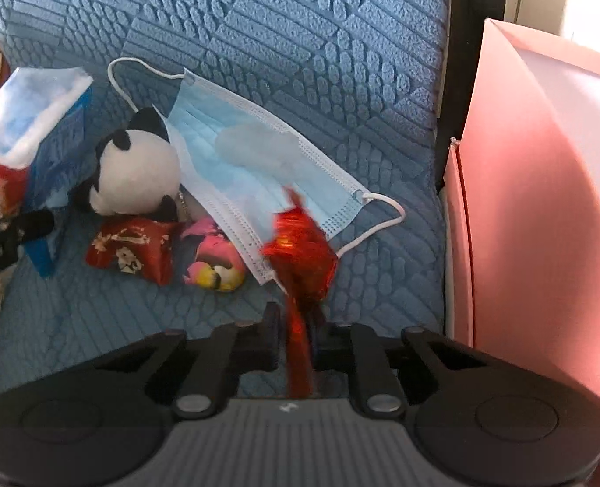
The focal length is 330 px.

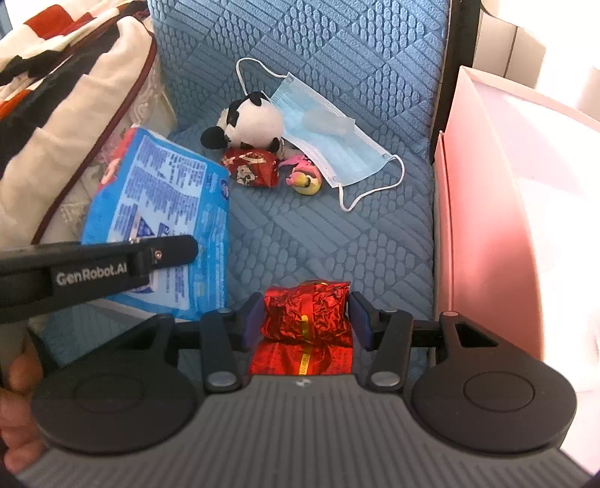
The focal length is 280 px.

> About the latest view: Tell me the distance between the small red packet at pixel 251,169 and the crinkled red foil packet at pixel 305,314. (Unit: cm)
19.0 cm
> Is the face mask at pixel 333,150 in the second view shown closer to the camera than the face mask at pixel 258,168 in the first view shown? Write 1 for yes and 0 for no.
0
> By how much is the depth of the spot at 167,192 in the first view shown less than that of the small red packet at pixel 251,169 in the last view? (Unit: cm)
8.8 cm
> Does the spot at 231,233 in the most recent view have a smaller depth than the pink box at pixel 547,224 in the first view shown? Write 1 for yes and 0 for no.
0
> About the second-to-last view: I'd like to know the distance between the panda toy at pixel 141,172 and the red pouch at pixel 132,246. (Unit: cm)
4.8 cm
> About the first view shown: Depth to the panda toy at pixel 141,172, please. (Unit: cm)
17.5 cm
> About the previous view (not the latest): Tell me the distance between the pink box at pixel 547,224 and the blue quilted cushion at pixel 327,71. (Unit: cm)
15.7 cm
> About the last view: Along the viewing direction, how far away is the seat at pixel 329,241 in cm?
24.3 cm
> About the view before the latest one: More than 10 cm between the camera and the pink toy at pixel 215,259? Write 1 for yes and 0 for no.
1
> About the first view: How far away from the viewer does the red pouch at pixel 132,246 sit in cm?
18.7 cm
